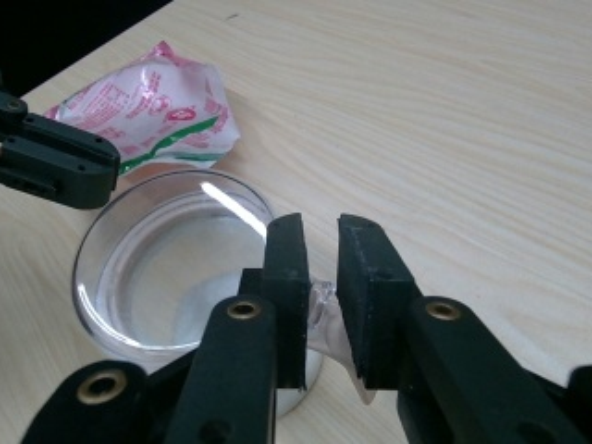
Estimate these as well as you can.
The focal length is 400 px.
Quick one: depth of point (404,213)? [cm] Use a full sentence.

From the viewpoint of this photo, point (404,213) is 26.1 centimeters away.

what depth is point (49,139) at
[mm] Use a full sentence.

In camera coordinates, point (49,139) has a depth of 172 millimeters.

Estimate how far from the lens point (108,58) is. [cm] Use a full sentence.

Point (108,58) sits 44.8 centimeters from the camera.

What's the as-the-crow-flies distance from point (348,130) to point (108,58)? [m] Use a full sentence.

A straight line from point (348,130) to point (108,58) would be 0.309 meters long.

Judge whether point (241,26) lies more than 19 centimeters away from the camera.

yes

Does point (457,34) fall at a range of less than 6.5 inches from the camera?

no

